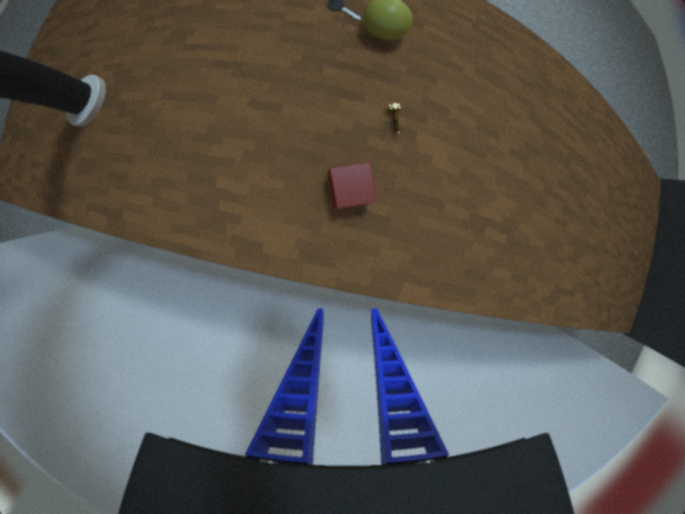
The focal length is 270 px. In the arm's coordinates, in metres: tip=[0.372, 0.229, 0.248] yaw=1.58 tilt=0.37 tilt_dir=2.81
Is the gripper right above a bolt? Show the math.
Bolt: pixel (395, 116)
Spot straight below the gripper: (323, 240)
Gap right in the image ≈ 0.093 m
Gap up in the image ≈ 0.163 m
Image right, in the arm's axes = (cos(yaw), sin(yaw)) = (cos(1.58), sin(1.58)) = (-0.009, 1.000)
Image up, in the arm's axes = (-sin(yaw), cos(yaw)) = (-1.000, -0.009)
Move = gap right × image right + gap up × image up = 0.093 × (-0.009, 1.000) + 0.163 × (-1.000, -0.009) = (-0.164, 0.092) m
Goal = tip + move = (0.372, 0.229) + (-0.164, 0.092) = (0.208, 0.321) m
Distance to move = √((-0.164)² + 0.092²) = 0.188 m
Lined up (within 0.02 m)? 0.188 ≥ 0.02, so no
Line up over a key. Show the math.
Key: pixel (340, 6)
Spot straight below the gripper: (323, 240)
Gap right in the image ≈ 0.024 m
Gap up in the image ≈ 0.353 m
Image right, in the arm's axes = (cos(yaw), sin(yaw)) = (cos(1.58), sin(1.58)) = (-0.009, 1.000)
Image up, in the arm's axes = (-sin(yaw), cos(yaw)) = (-1.000, -0.009)
Move = gap right × image right + gap up × image up = 0.024 × (-0.009, 1.000) + 0.353 × (-1.000, -0.009) = (-0.353, 0.021) m
Goal = tip + move = (0.372, 0.229) + (-0.353, 0.021) = (0.019, 0.250) m
Distance to move = √((-0.353)² + 0.021²) = 0.354 m
Lined up already (within 0.02 m)? 0.354 ≥ 0.02, so no
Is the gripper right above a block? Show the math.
Block: pixel (351, 185)
Spot straight below the gripper: (323, 240)
Gap right in the image ≈ 0.030 m
Gap up in the image ≈ 0.067 m
Image right, in the arm's axes = (cos(yaw), sin(yaw)) = (cos(1.58), sin(1.58)) = (-0.009, 1.000)
Image up, in the arm's axes = (-sin(yaw), cos(yaw)) = (-1.000, -0.009)
Move = gap right × image right + gap up × image up = 0.030 × (-0.009, 1.000) + 0.067 × (-1.000, -0.009) = (-0.067, 0.029) m
Goal = tip + move = (0.372, 0.229) + (-0.067, 0.029) = (0.305, 0.258) m
Distance to move = √((-0.067)² + 0.029²) = 0.073 m
Lined up (within 0.02 m)? 0.073 ≥ 0.02, so no
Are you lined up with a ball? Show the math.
Ball: pixel (387, 18)
Spot straight below the gripper: (323, 240)
Gap right in the image ≈ 0.077 m
Gap up in the image ≈ 0.290 m
Image right, in the arm's axes = (cos(yaw), sin(yaw)) = (cos(1.58), sin(1.58)) = (-0.009, 1.000)
Image up, in the arm's axes = (-sin(yaw), cos(yaw)) = (-1.000, -0.009)
Move = gap right × image right + gap up × image up = 0.077 × (-0.009, 1.000) + 0.290 × (-1.000, -0.009) = (-0.291, 0.074) m
Goal = tip + move = (0.372, 0.229) + (-0.291, 0.074) = (0.081, 0.303) m
Distance to move = √((-0.291)² + 0.074²) = 0.300 m
Lined up (within 0.02 m)? 0.300 ≥ 0.02, so no
